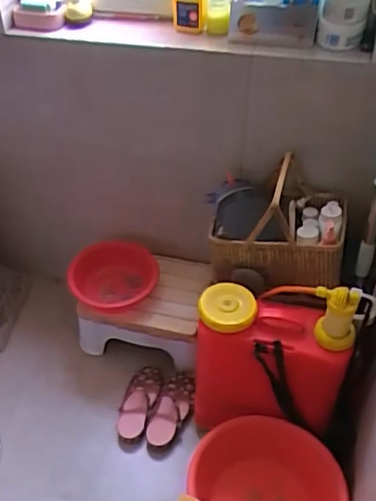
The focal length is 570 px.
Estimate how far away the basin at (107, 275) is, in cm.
158.2
